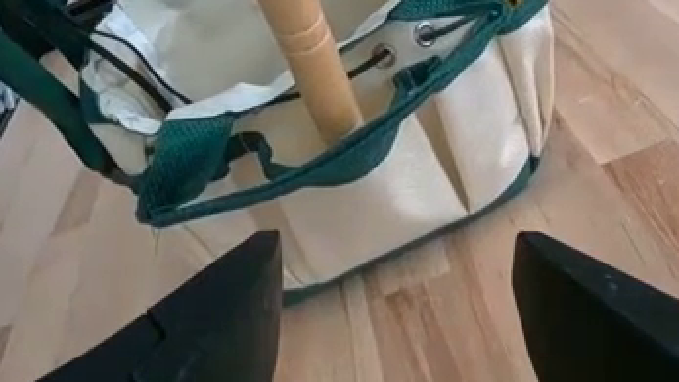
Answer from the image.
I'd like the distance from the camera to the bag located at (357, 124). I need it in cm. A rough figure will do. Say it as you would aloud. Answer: Twenty-two centimetres.
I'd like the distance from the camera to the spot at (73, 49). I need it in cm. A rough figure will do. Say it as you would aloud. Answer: Twenty-seven centimetres.
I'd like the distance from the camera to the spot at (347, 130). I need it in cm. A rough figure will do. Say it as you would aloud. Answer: Twenty-two centimetres.
